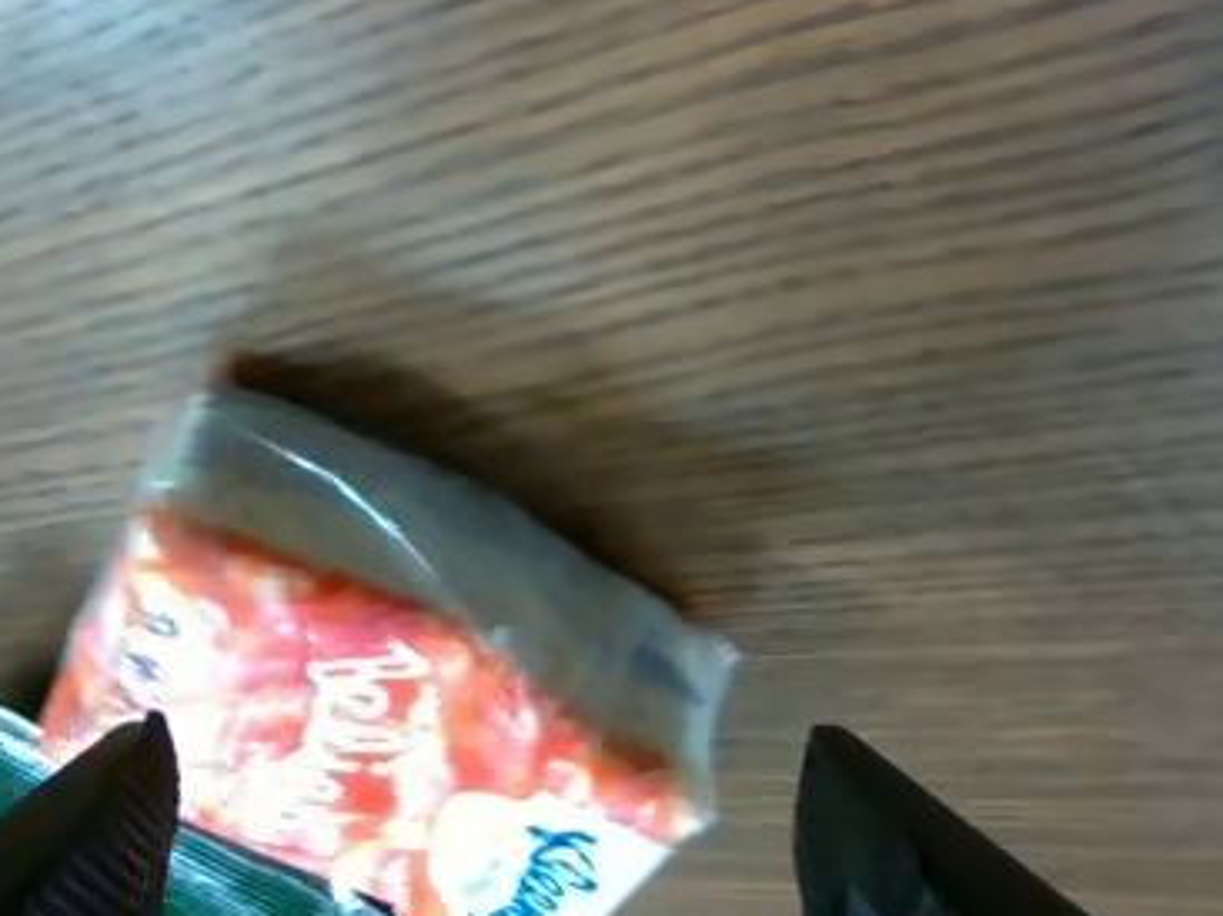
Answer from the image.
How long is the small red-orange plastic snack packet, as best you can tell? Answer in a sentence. The actual length of the small red-orange plastic snack packet is close to 6.8 cm.
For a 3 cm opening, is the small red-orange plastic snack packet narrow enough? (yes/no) No.
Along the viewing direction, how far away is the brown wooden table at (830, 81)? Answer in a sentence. The brown wooden table has a depth from the camera of 9.6 cm.
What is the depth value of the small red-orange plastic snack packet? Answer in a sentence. In this image, the depth of the small red-orange plastic snack packet is roughly 11.4 cm.
